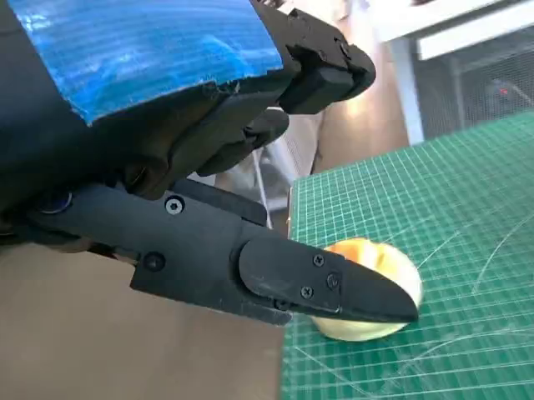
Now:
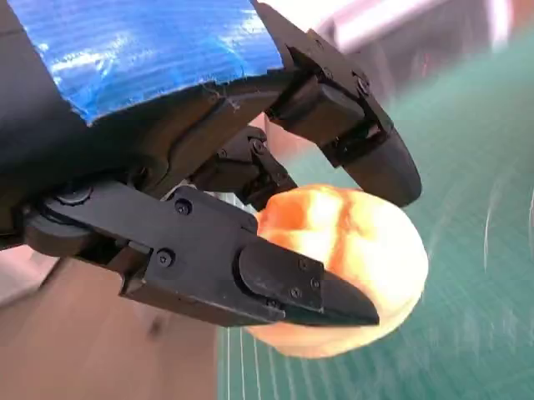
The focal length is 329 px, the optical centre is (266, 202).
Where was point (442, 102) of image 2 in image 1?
[523, 130]
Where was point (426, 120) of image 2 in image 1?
[504, 145]
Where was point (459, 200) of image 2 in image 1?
[523, 221]
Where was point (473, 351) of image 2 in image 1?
[513, 340]
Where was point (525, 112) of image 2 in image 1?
out of view
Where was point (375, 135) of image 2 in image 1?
moved
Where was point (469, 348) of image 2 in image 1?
[509, 338]
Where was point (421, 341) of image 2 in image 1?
[468, 325]
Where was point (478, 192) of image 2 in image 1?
out of view
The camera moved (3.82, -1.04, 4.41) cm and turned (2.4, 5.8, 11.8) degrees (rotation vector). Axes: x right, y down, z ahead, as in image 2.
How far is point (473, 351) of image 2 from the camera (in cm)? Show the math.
Match in image 1: (513, 340)
Lens distortion: small
Corrected for the turn = (513, 340) rotated by (-2.4, -5.8, -11.8) degrees = (490, 298)
Disparity in y = 298 − 351 = -53 px
Pixels from centre = 298 − 202 = 96 px
Depth = (focal length × move down − pixels from centre × move ahead) ÷ disparity = (329 × (-1.04) − 96 × 4.41) ÷ (-53) = (-342.16 − 423.36) ÷ (-53) = -765.52 ÷ (-53) = 14.4 cm
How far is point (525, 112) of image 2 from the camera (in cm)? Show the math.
Match in image 1: out of view, so can't triangulate
Depth by eye ≈ 24.2 cm
